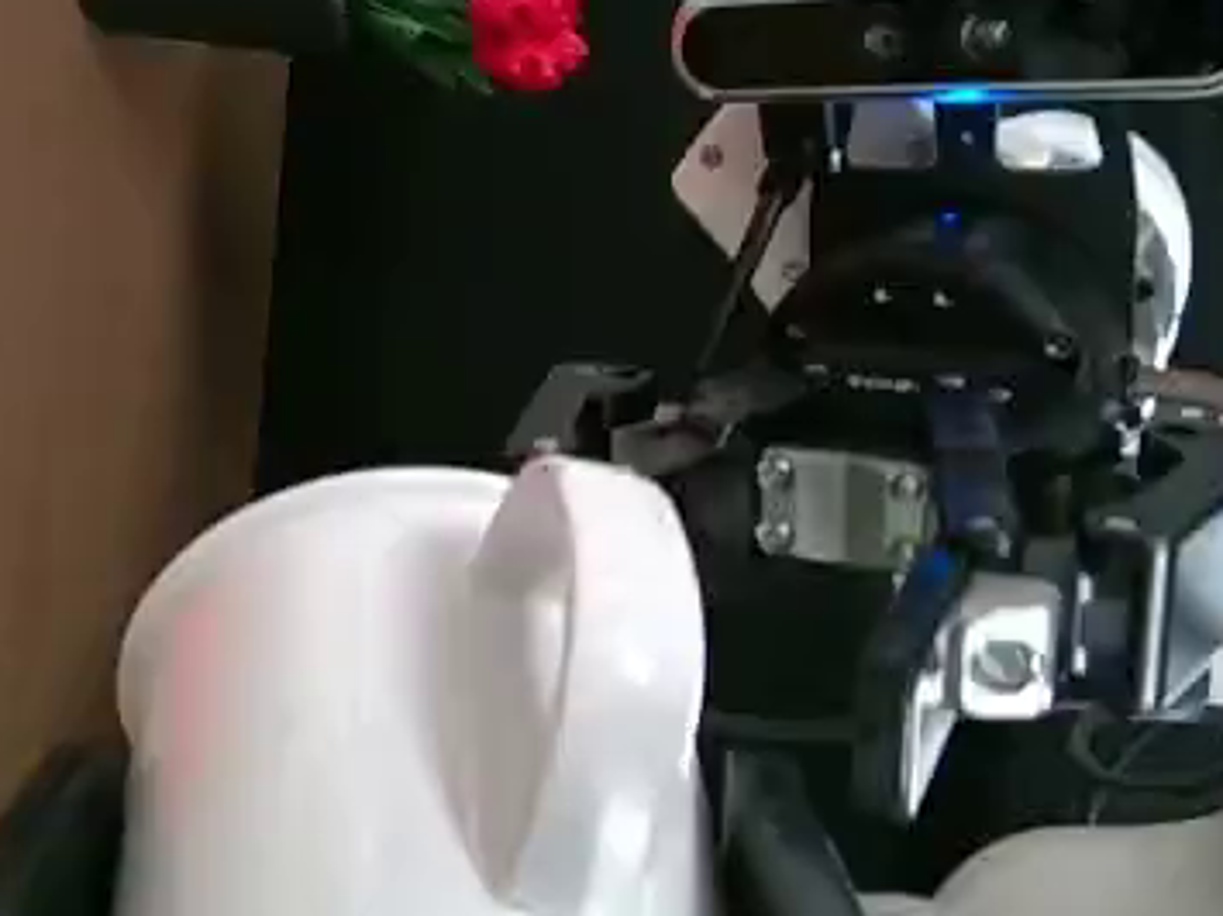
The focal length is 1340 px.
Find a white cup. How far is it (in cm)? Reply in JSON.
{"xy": [411, 690], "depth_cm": 13.8}
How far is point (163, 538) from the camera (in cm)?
120.0
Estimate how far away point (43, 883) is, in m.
0.121
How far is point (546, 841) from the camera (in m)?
0.122
